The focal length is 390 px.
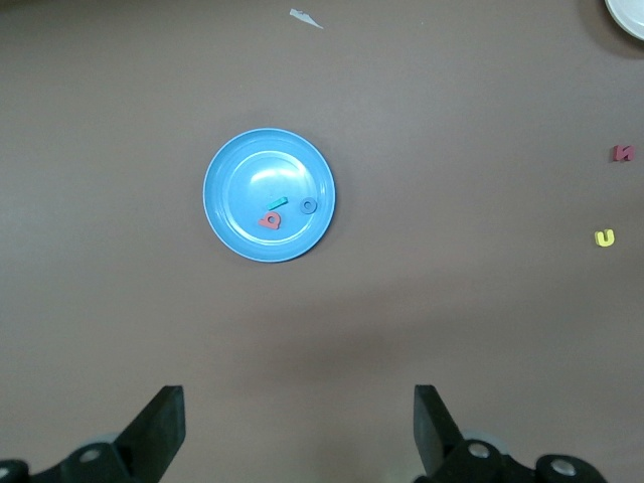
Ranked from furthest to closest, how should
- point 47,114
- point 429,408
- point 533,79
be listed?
point 47,114, point 533,79, point 429,408

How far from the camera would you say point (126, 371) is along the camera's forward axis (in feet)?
2.129

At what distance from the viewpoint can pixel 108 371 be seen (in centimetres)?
65.1

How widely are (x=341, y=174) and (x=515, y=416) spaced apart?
1.566ft

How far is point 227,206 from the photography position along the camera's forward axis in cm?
60.3

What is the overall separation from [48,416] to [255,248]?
1.548 ft

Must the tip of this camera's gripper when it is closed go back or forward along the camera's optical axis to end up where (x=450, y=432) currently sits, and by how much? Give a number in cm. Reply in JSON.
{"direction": "back", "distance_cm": 4.9}

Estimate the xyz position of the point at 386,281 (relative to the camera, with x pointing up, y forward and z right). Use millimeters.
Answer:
(-55, 610, 96)

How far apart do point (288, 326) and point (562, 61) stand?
22.40 inches

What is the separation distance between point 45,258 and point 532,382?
813 mm

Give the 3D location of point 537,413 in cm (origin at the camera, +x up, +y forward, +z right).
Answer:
(-26.9, 62.2, 34.3)

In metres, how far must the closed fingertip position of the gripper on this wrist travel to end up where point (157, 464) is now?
0.059

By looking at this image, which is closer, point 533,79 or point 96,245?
point 533,79

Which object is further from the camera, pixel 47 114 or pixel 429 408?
pixel 47 114

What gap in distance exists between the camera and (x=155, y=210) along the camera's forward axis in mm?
614

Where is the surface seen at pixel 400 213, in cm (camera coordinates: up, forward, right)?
(4.9, 59.7, 11.6)

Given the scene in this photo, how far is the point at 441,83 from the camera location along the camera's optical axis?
570 mm

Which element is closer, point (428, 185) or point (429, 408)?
point (429, 408)

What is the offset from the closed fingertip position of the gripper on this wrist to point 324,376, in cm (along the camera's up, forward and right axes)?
(-15.0, 46.8, 0.9)

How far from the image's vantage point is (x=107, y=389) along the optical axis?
655 millimetres

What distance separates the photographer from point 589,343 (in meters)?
0.606

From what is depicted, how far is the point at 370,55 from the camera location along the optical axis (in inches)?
22.47

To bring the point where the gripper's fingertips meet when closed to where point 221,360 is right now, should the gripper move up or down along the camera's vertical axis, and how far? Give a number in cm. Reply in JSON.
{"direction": "down", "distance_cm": 12.6}

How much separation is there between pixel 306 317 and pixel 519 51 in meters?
0.508

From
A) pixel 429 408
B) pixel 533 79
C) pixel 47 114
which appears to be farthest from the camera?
pixel 47 114

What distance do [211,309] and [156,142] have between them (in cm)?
27.6

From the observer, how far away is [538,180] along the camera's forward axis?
58.1 cm
